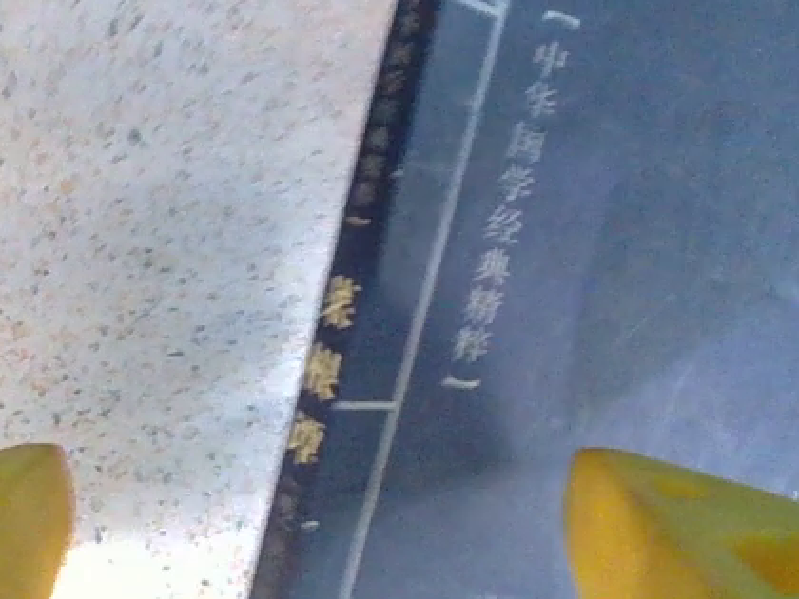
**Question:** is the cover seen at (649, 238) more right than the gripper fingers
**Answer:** Yes

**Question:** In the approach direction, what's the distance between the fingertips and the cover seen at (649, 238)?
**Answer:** Close to 0.7 in.

